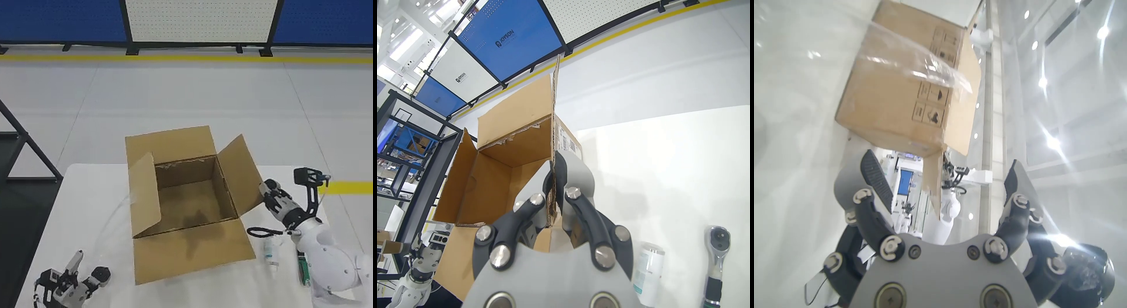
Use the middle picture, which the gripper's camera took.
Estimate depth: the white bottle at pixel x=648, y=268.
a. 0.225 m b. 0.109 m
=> a.
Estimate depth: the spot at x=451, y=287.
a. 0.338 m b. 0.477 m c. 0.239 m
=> c.
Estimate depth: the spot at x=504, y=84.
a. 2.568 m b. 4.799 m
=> a.
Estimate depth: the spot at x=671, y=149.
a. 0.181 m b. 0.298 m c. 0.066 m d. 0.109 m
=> b.
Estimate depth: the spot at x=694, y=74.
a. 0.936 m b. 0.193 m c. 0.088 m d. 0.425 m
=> a.
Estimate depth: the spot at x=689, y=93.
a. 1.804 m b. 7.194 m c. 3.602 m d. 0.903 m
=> d.
